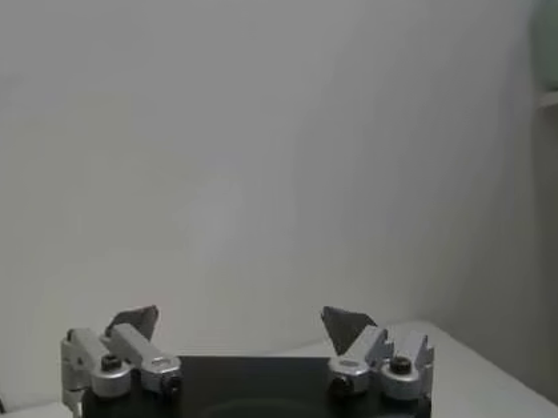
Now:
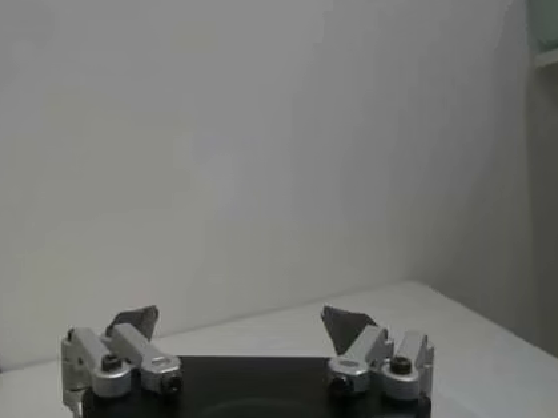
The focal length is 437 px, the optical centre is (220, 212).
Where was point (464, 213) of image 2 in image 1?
[472, 252]
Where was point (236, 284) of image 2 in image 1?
[243, 323]
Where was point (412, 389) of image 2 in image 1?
on the gripper
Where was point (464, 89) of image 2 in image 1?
[470, 129]
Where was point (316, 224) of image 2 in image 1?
[323, 263]
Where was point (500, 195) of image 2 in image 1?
[508, 233]
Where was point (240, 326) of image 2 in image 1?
hidden
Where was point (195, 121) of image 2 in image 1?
[202, 161]
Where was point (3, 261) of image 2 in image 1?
[10, 300]
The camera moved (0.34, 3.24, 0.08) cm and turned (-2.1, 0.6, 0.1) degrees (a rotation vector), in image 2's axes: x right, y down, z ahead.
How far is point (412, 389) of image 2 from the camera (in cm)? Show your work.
Same point in image 1: it moves with the camera, so can't triangulate
Depth ≈ 13.7 cm
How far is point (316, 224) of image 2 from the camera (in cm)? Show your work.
Same point in image 1: (323, 263)
Lens distortion: small
With the camera's turn undone = (323, 263) rotated by (2.1, -0.6, -0.1) degrees = (318, 247)
Parallax in y = 247 - 224 = 23 px
Pixels from centre = 247 - 212 = 35 px
Depth = (focal length × move down - pixels from centre × move ahead) / parallax = (437 × 3.24 - 35 × 0.08) / 23 = (1415.88 - 2.8) / 23 = 1413.08 / 23 = 61.4 cm
